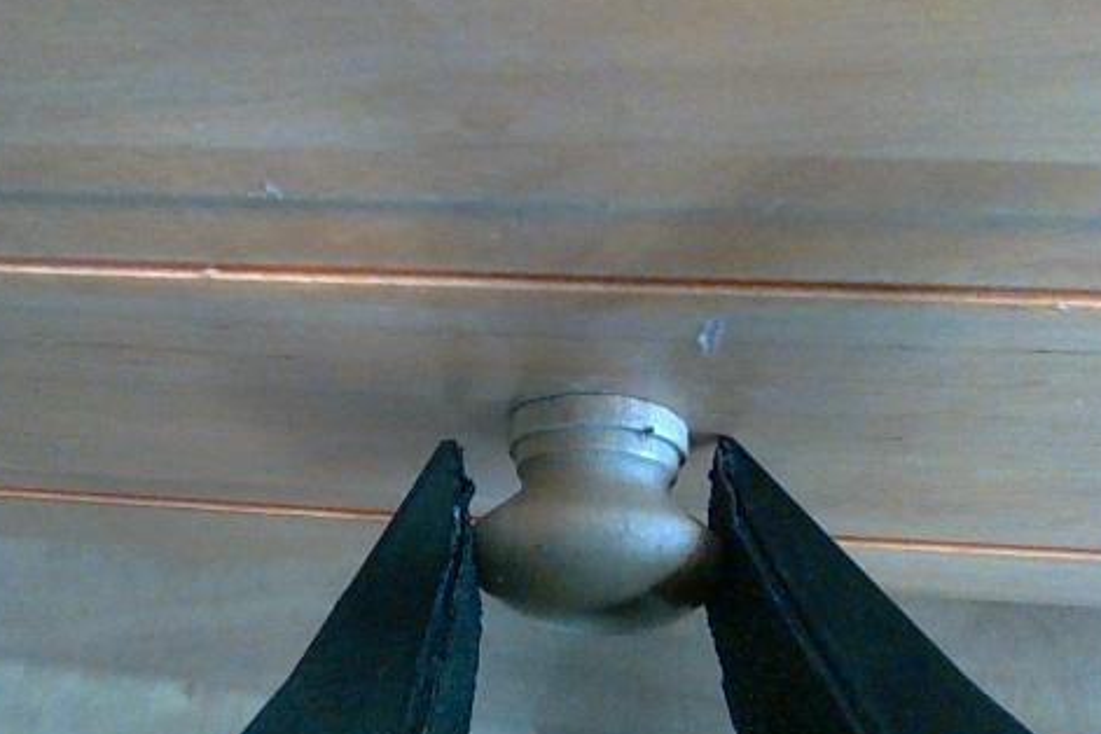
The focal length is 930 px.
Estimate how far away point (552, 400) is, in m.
0.091
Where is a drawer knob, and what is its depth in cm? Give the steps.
Position in the image: (597, 513)
Edge pixels: (598, 393), (598, 627)
Span in pixels = 627 - 393 = 234 px
Real span ≈ 2.1 cm
Distance = focal length · real span / span in pixels = 930 · 2.1 / 234 = 8.3 cm
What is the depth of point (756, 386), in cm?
8.5
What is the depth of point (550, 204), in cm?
6.4
